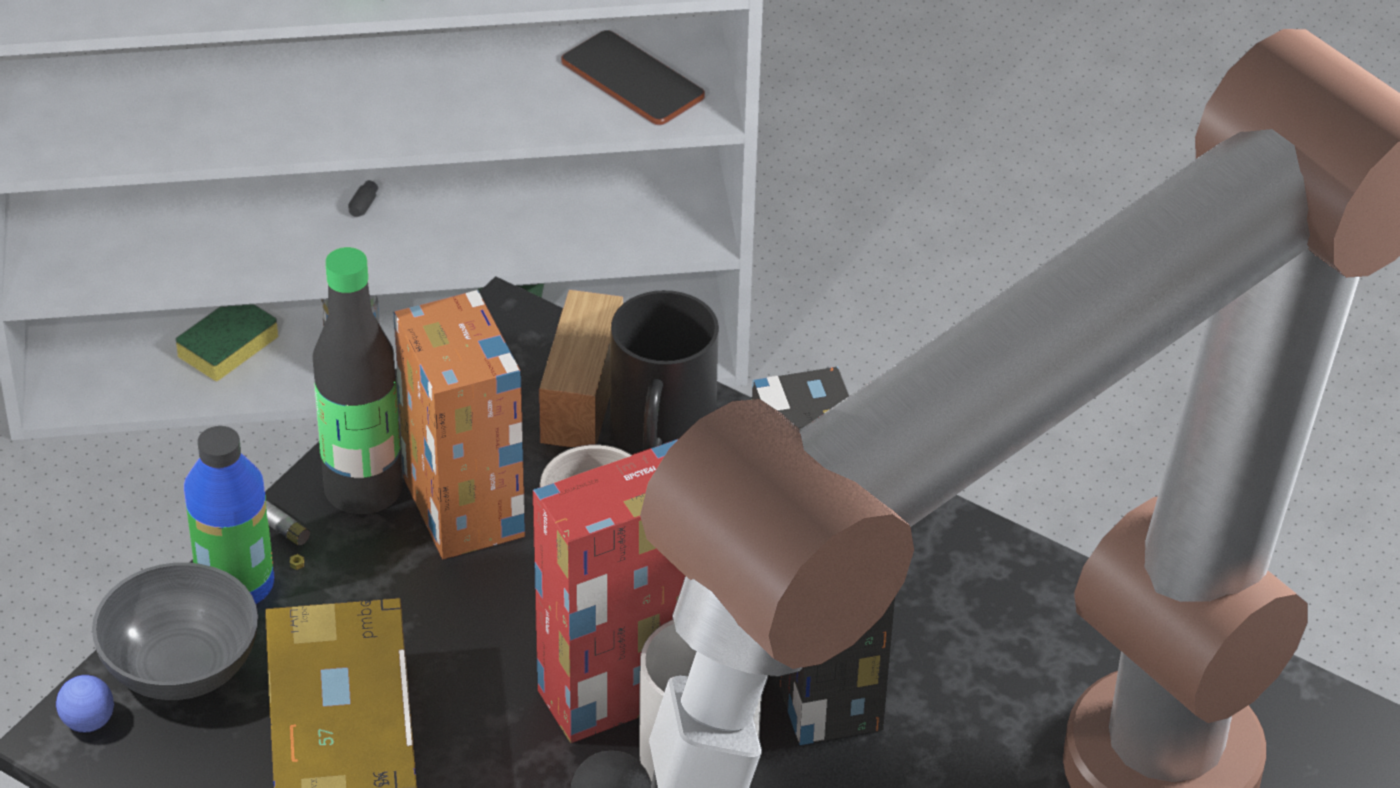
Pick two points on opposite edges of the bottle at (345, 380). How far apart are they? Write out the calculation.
True span ≈ 5.8 cm
Edges: (315, 383), (395, 377)
Span in pixels = √((395 − 315)² + (383 − 377)²) = 80 px
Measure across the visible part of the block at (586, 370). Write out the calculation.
True span ≈ 4.9 cm
Edges: (546, 365), (610, 373)
Span in pixels = √((610 − 546)² + (373 − 365)²) = 64 px
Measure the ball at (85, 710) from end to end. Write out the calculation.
True span ≈ 3.9 cm
Edges: (85, 675), (85, 731)
Span in pixels = 731 − 675 = 56 px
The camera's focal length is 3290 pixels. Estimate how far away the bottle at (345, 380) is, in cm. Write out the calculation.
Distance = focal length × true span ÷ span in pixels = 3290 × 5.8 ÷ 80 = 238.5 cm
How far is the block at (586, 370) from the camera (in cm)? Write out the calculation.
Distance = focal length × true span ÷ span in pixels = 3290 × 4.9 ÷ 64 = 251.9 cm
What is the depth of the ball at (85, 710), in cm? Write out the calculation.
Distance = focal length × true span ÷ span in pixels = 3290 × 3.9 ÷ 56 = 229.1 cm
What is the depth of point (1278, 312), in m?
2.00
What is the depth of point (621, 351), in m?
2.47
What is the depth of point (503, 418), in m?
2.38
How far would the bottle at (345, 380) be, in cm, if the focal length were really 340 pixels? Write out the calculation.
Distance = focal length × true span ÷ span in pixels = 340 × 5.8 ÷ 80 = 24.6 cm
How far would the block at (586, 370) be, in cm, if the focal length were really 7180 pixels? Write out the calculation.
Distance = focal length × true span ÷ span in pixels = 7180 × 4.9 ÷ 64 = 549.7 cm
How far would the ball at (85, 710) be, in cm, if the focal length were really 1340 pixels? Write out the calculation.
Distance = focal length × true span ÷ span in pixels = 1340 × 3.9 ÷ 56 = 93.3 cm
